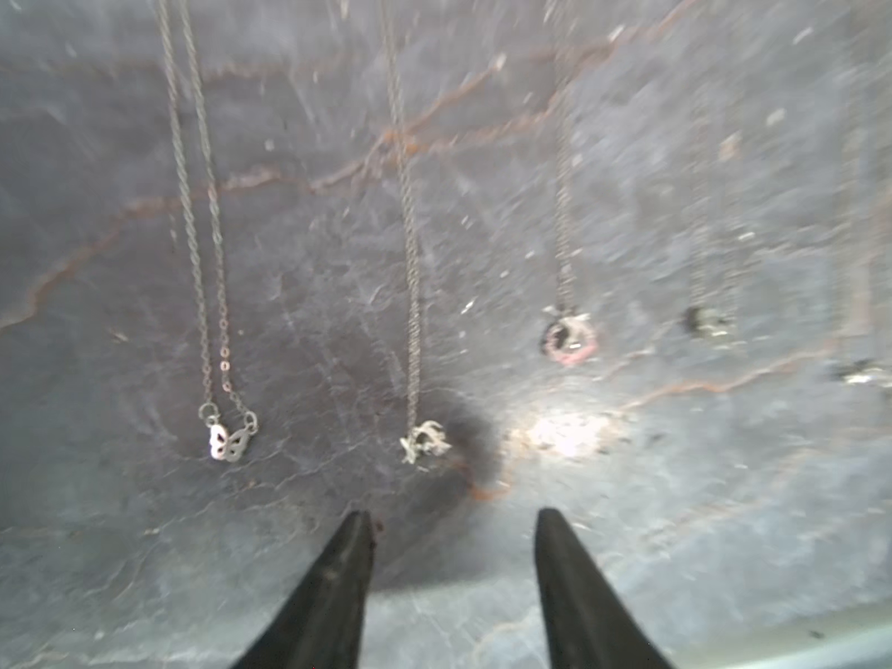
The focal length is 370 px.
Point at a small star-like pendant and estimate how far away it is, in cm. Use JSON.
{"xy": [424, 444], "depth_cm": 11.4}
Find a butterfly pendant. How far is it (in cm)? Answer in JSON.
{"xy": [229, 444], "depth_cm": 10.5}
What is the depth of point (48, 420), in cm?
10.0
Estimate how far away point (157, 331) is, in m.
0.102
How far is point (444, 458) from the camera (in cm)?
11.5
